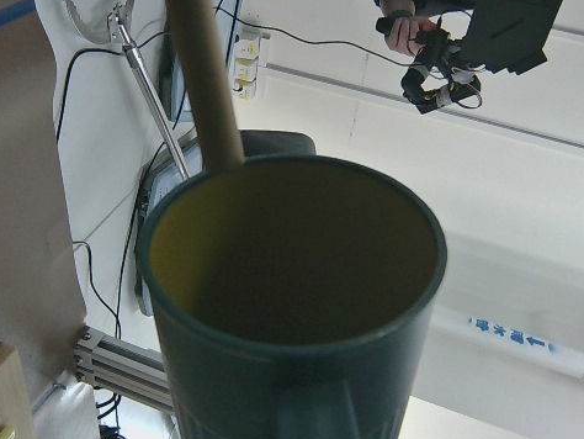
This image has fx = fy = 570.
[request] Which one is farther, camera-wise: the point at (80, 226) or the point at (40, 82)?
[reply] The more distant is the point at (80, 226).
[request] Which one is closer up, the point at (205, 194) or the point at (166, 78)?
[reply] The point at (205, 194) is in front.
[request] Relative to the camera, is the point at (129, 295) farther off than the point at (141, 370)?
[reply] yes
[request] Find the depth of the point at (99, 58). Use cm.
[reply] Looks like 70.1 cm.
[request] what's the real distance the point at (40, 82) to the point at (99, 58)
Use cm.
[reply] I get 27.5 cm.
